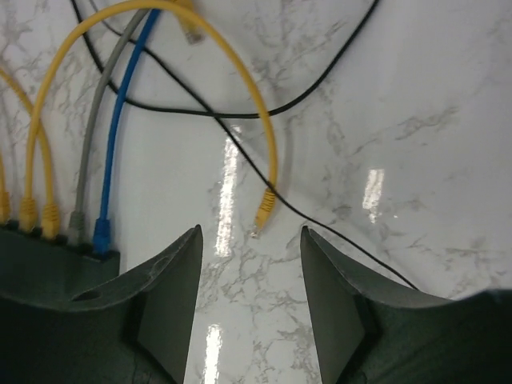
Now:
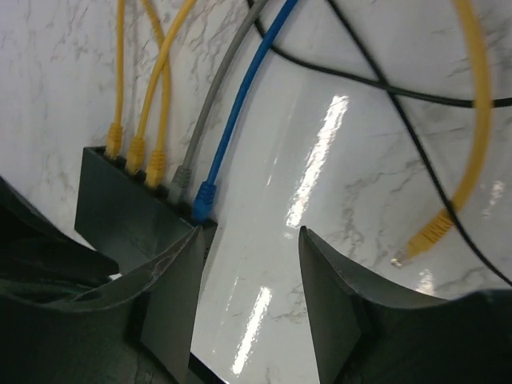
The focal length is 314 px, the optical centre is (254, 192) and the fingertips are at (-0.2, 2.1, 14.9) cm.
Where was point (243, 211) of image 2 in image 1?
[138, 234]
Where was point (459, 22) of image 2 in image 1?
[234, 64]
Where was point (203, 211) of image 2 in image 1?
[103, 244]
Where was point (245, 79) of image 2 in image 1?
[111, 127]
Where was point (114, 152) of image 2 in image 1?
[4, 217]
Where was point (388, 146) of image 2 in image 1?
[226, 155]
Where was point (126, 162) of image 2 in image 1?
[19, 223]
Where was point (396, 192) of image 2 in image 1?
[241, 185]
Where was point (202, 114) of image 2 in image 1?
[83, 163]
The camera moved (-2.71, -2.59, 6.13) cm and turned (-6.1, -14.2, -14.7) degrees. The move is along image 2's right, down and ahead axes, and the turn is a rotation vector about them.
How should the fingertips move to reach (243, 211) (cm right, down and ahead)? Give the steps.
In image 1: (138, 234)
Lens distortion: small
With the camera's turn undone = (138, 234) rotated by (6.1, 14.2, 14.7) degrees = (218, 180)
Parallax in y = 180 − 211 = -31 px
Pixels from centre = 180 − 192 = -12 px
Depth = (focal length × move down − pixels from centre × move ahead) ÷ parallax = (314 × (-2.59) − (-12) × 6.13) ÷ (-31) = (-813.26 − (-73.56)) ÷ (-31) = -739.7 ÷ (-31) = 23.9 cm
Right of the camera = (x − centre x) × depth ÷ focal length = (243 − 254) × 23.9 ÷ 314 = -0.8 cm
Down from the camera = (y − centre y) × depth ÷ focal length = (211 − 192) × 23.9 ÷ 314 = 1.4 cm
From the fingertips = (right, down, depth) − fingertips = (-0.8, 1.4, 23.9) − (-0.2, 2.1, 14.9) = (-0.6, -0.7, 9.0) cm
Between the fingers? no
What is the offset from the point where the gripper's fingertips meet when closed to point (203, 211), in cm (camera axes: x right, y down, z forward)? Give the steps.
In image 1: (103, 244)
Lens distortion: small
With the camera's turn undone = (103, 244) rotated by (6.1, 14.2, 14.7) degrees = (187, 181)
Parallax in y = 181 − 211 = -30 px
Pixels from centre = 181 − 192 = -11 px
Depth = (focal length × move down − pixels from centre × move ahead) ÷ parallax = (314 × (-2.59) − (-11) × 6.13) ÷ (-30) = (-813.26 − (-67.43)) ÷ (-30) = -745.83 ÷ (-30) = 24.9 cm
Right of the camera = (x − centre x) × depth ÷ focal length = (203 − 254) × 24.9 ÷ 314 = -4.0 cm
Down from the camera = (y − centre y) × depth ÷ focal length = (211 − 192) × 24.9 ÷ 314 = 1.5 cm
From the fingertips = (right, down, depth) − fingertips = (-4.0, 1.5, 24.9) − (-0.2, 2.1, 14.9) = (-3.8, -0.6, 10.0) cm
Between the fingers? no
